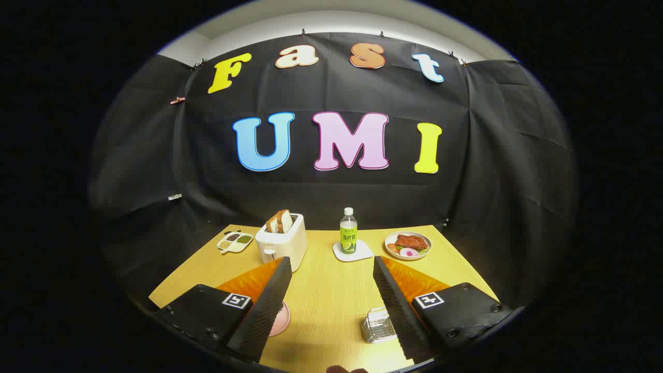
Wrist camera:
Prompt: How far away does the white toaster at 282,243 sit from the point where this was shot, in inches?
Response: Seen from the camera, the white toaster at 282,243 lies at a depth of 18.6in.

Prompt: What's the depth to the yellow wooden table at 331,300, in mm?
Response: In camera coordinates, the yellow wooden table at 331,300 has a depth of 394mm.

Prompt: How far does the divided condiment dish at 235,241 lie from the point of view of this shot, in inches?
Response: Relative to the camera, the divided condiment dish at 235,241 sits at a depth of 27.4in.

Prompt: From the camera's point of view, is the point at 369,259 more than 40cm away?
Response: yes

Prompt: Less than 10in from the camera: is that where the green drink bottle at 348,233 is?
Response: no

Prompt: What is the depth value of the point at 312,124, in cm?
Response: The distance between the lens and the point at 312,124 is 70.4cm.

